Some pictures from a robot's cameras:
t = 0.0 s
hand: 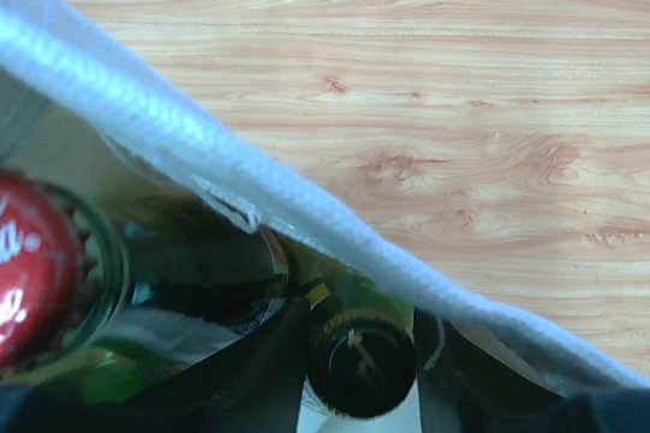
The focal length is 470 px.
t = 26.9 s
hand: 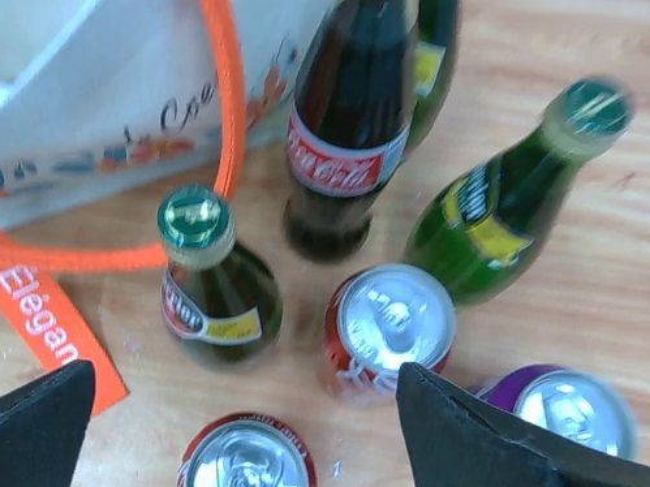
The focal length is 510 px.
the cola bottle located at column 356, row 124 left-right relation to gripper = right
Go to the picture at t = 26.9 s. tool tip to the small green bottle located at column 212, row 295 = 7.6 cm
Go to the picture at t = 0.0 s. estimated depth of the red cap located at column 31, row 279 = 5.8 cm
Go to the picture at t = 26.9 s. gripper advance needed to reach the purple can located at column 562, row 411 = 3.0 cm
